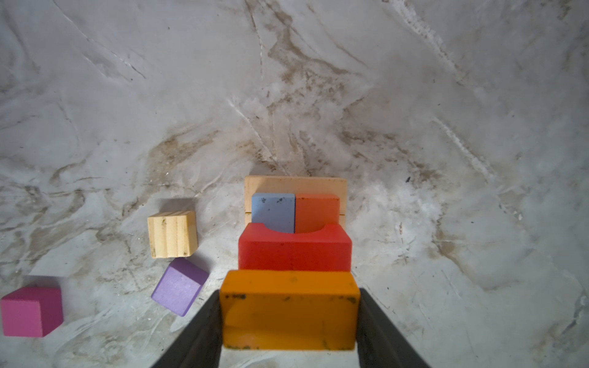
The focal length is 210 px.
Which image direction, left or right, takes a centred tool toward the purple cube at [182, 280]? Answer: left
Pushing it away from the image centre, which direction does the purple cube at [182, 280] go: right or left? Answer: left
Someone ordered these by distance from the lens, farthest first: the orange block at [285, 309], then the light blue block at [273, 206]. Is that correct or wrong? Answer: wrong
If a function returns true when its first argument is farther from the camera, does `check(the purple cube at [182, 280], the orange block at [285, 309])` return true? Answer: yes
